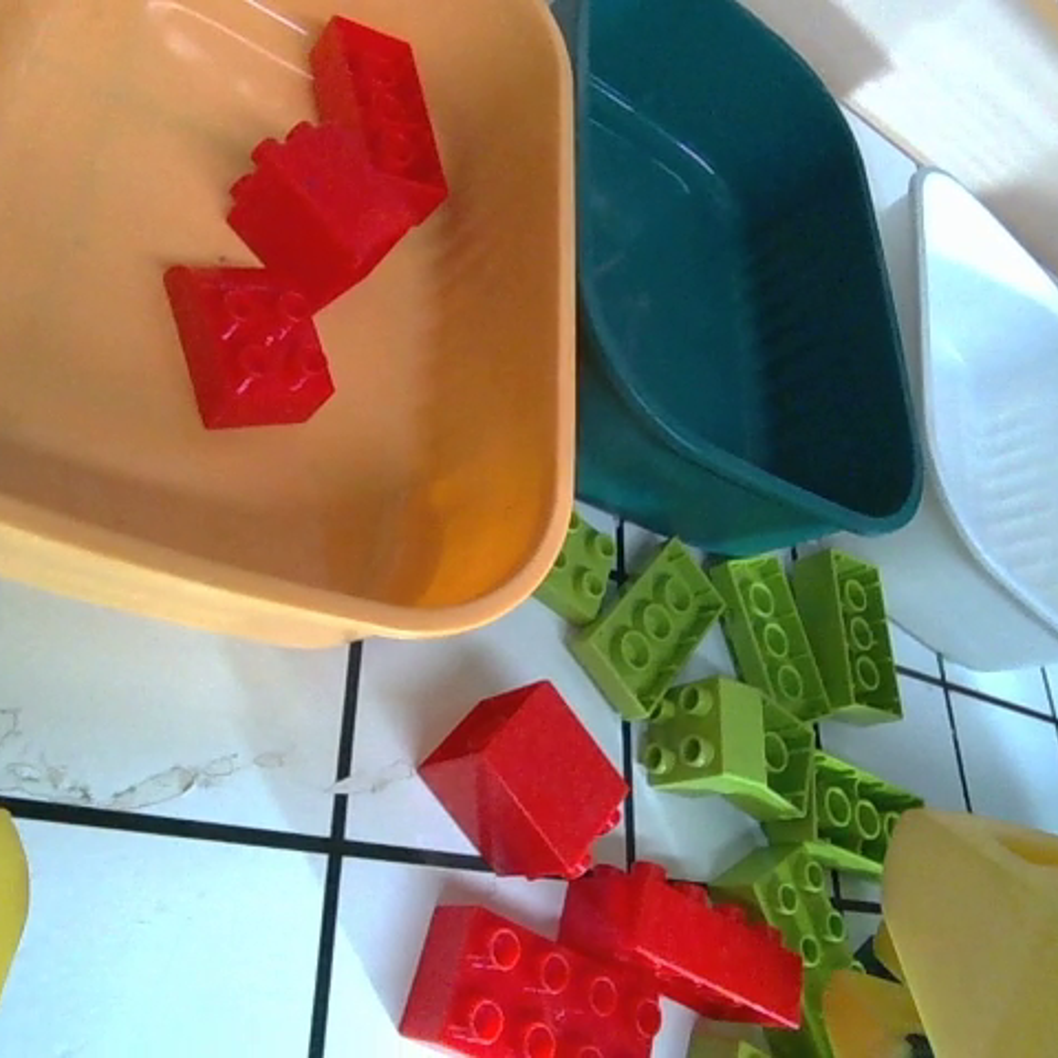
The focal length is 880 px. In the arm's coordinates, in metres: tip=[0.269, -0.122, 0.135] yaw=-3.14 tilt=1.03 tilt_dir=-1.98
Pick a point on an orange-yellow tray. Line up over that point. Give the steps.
Orange-yellow tray: at (69, 541)
Where the gripper would land: (125, 896)
Offset right in the picture ≈ -0.035 m
Offset up in the picture ≈ 0.051 m
Picture right, in the arm's axes = (cos(yaw), sin(yaw)) = (cos(-3.14), sin(-3.14)) = (-1.000, -0.002)
Picture up, in the arm's axes = (-sin(yaw), cos(yaw)) = (0.002, -1.000)
Move = offset right × picture right + offset up × picture up = -0.035 × (-1.000, -0.002) + 0.051 × (0.002, -1.000) = (0.035, -0.051) m
Goal = tip + move = (0.269, -0.122) + (0.035, -0.051) = (0.304, -0.173) m
Length of the move = √(0.035² + (-0.051)²) = 0.062 m
Already lined up (within 0.02 m)? 0.062 ≥ 0.02, so no
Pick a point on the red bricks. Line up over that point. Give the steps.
Red bricks: at (521, 772)
Where the gripper would land: (125, 896)
Offset right in the picture ≈ 0.084 m
Offset up in the picture ≈ 0.030 m
Picture right, in the arm's axes = (cos(yaw), sin(yaw)) = (cos(-3.14), sin(-3.14)) = (-1.000, -0.002)
Picture up, in the arm's axes = (-sin(yaw), cos(yaw)) = (0.002, -1.000)
Move = offset right × picture right + offset up × picture up = 0.084 × (-1.000, -0.002) + 0.030 × (0.002, -1.000) = (-0.084, -0.030) m
Goal = tip + move = (0.269, -0.122) + (-0.084, -0.030) = (0.185, -0.152) m
Length of the move = √((-0.084)² + (-0.030)²) = 0.089 m
Already lined up (within 0.02 m)? 0.089 ≥ 0.02, so no
